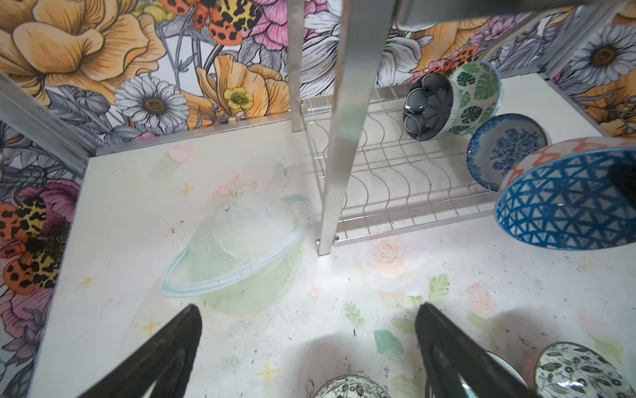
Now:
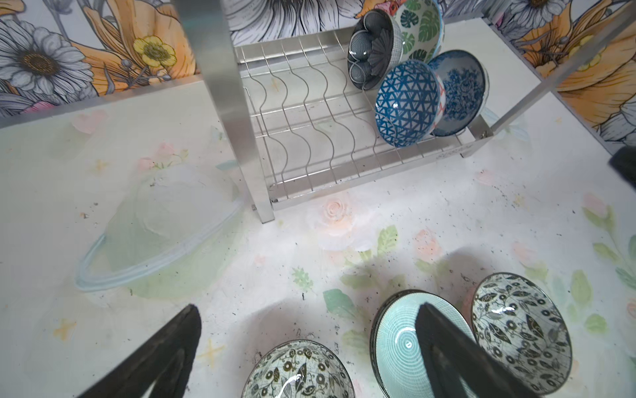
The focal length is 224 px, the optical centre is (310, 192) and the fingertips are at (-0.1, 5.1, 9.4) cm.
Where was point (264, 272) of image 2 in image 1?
[319, 303]
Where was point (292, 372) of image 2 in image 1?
out of view
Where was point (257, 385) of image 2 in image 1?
out of view
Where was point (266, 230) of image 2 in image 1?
[322, 262]
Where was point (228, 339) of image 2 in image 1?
[284, 362]
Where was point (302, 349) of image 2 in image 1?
[355, 386]
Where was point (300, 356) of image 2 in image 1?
[352, 392]
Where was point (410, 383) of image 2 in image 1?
out of view
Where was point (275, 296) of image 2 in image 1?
[328, 327]
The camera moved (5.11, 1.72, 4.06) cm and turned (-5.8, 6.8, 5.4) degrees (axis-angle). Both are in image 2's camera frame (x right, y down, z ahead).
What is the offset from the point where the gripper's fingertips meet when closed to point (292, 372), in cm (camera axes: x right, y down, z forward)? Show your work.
Same point in image 1: out of view, so can't triangulate
Depth: about 27.0 cm
Right of the camera: about -2.1 cm
Down from the camera: about 20.5 cm
Offset = (right, down, depth) - fingertips = (-2.1, 20.5, 27.0) - (-0.1, 5.1, 9.4) = (-2.0, 15.4, 17.6) cm
Would closing now pinch that exact spot? no
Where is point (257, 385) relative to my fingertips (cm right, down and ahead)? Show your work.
Same point in image 1: out of view, so can't triangulate
Depth: about 24.5 cm
Right of the camera: about -5.8 cm
Down from the camera: about 19.9 cm
Offset = (right, down, depth) - fingertips = (-5.8, 19.9, 24.5) - (-0.1, 5.1, 9.4) = (-5.7, 14.8, 15.1) cm
Would closing now pinch that exact spot? no
